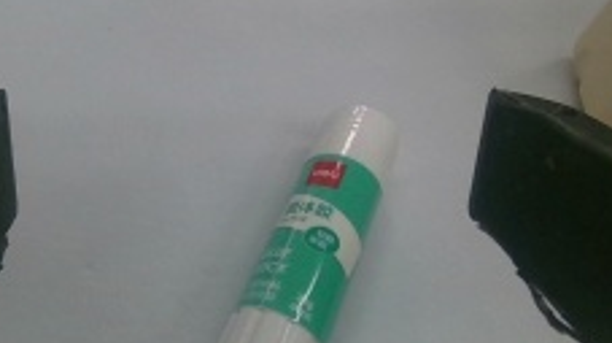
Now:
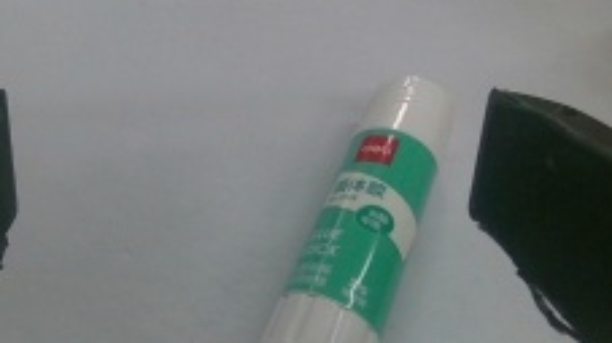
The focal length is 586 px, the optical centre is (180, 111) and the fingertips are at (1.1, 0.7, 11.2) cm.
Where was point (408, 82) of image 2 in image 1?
[357, 111]
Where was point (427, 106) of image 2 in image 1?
[373, 134]
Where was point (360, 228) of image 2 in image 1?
[308, 248]
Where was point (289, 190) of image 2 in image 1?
[245, 210]
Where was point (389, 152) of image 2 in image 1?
[337, 176]
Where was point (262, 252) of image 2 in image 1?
[218, 269]
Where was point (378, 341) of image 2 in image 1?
out of view
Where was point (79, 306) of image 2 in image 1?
[44, 319]
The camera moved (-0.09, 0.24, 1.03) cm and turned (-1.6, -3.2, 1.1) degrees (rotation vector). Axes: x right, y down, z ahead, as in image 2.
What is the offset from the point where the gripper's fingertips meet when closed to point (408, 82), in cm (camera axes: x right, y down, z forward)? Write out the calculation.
Same point in image 1: (357, 111)
Lens distortion: small
Corrected for the turn = (357, 111) rotated by (1.6, 3.2, -1.1) degrees = (393, 91)
Disparity in x = 393 − 408 = -15 px
Pixels from centre = 393 − 180 = 213 px
Depth = (focal length × move right − pixels from centre × move ahead) / disparity = (586 × (-0.09) − 213 × 1.03) / (-15) = (-52.74 − 219.39) / (-15) = -272.13 / (-15) = 18.1 cm
Right of the camera = (x − centre x) × depth / focal length = (408 − 180) × 18.1 / 586 = 7.0 cm
Down from the camera = (y − centre y) × depth / focal length = (82 − 111) × 18.1 / 586 = -0.9 cm
From the fingertips = (right, down, depth) − fingertips = (7.0, -0.9, 18.1) − (1.1, 0.7, 11.2) = (5.9, -1.6, 6.9) cm
Between the fingers? no
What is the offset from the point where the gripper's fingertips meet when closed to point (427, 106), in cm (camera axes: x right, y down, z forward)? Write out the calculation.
Same point in image 1: (373, 134)
Lens distortion: small
Corrected for the turn = (373, 134) rotated by (1.6, 3.2, -1.1) degrees = (410, 114)
Disparity in x = 410 − 427 = -17 px
Pixels from centre = 410 − 180 = 230 px
Depth = (focal length × move right − pixels from centre × move ahead) / disparity = (586 × (-0.09) − 230 × 1.03) / (-17) = (-52.74 − 236.9) / (-17) = -289.64 / (-17) = 17.0 cm
Right of the camera = (x − centre x) × depth / focal length = (427 − 180) × 17.0 / 586 = 7.2 cm
Down from the camera = (y − centre y) × depth / focal length = (106 − 111) × 17.0 / 586 = -0.1 cm
From the fingertips = (right, down, depth) − fingertips = (7.2, -0.1, 17.0) − (1.1, 0.7, 11.2) = (6.1, -0.8, 5.8) cm
Between the fingers? no
